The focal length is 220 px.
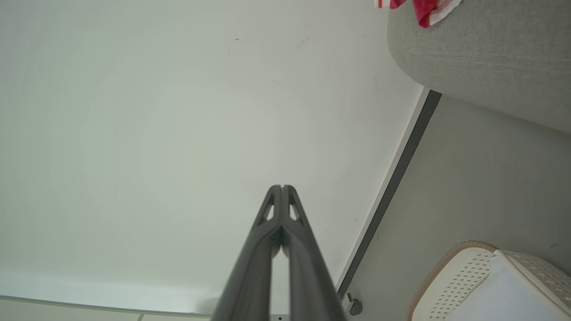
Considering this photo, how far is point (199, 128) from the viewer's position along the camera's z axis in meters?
0.629

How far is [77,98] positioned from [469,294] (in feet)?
3.442

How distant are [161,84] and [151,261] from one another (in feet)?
2.330

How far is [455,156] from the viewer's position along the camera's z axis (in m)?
0.559

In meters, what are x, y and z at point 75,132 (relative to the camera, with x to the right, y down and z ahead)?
(-0.618, -0.136, 0.619)

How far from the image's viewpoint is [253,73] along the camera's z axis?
1.844 feet

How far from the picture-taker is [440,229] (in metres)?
0.583

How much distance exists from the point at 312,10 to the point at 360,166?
450mm

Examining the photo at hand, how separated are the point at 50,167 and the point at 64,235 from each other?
12.16 inches

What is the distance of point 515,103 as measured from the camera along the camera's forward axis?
0.654 feet

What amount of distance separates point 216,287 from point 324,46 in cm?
102.1

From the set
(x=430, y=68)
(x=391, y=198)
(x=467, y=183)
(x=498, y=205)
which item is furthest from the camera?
(x=391, y=198)

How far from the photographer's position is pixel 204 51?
53.4 centimetres

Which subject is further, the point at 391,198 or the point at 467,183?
the point at 391,198

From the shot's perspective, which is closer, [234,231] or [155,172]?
[155,172]

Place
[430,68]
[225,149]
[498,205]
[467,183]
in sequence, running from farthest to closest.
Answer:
[225,149], [467,183], [498,205], [430,68]

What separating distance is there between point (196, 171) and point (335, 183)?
0.458m

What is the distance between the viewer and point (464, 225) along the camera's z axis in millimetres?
515

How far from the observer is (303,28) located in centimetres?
51.8

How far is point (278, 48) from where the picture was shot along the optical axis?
0.536m

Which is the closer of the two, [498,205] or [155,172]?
[498,205]

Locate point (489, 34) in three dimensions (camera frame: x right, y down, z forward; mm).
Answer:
(172, -120, 169)

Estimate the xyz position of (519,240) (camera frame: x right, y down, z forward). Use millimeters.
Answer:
(456, 122, 394)
